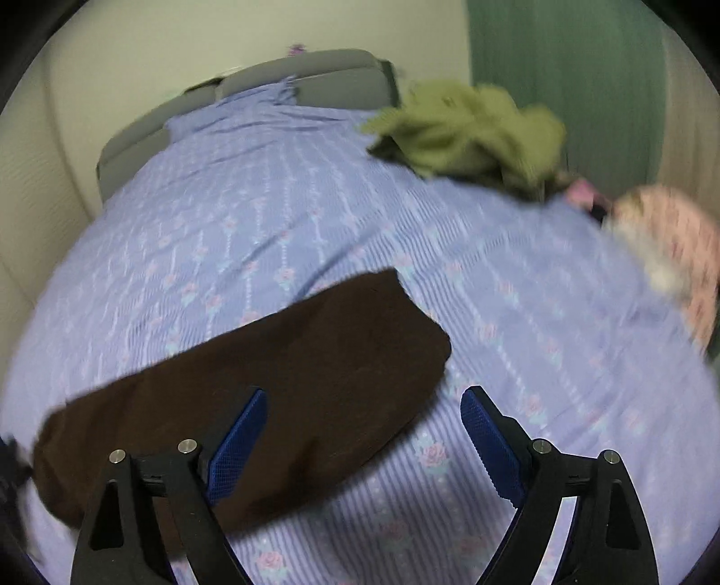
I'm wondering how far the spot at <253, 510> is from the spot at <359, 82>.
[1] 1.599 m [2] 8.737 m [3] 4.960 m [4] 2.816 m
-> [1] 1.599 m
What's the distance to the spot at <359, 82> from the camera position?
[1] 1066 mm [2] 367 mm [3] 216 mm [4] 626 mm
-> [1] 1066 mm
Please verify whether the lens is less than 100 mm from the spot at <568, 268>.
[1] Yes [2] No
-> [2] No
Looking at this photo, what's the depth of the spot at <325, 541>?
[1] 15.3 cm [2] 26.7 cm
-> [1] 15.3 cm
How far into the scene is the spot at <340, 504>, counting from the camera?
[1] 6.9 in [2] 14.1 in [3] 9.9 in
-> [1] 6.9 in
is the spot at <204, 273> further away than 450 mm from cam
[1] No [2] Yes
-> [1] No
